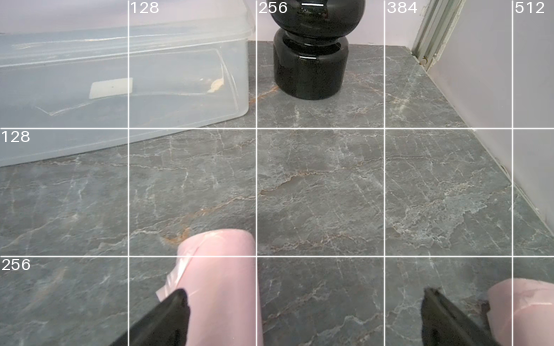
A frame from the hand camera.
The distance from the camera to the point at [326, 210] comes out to 19.6 centimeters.
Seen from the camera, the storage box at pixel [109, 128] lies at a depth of 22.4 centimeters.
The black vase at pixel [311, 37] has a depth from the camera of 23.6 centimeters.
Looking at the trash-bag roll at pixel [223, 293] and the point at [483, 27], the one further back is the point at [483, 27].
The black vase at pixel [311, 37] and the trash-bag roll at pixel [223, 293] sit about 22.4 centimeters from each other.
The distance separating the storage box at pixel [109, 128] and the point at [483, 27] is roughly 47.2 centimeters.
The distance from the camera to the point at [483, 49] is 30.5 centimeters.
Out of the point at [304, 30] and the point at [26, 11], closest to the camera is the point at [304, 30].
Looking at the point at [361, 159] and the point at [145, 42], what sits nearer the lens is the point at [145, 42].
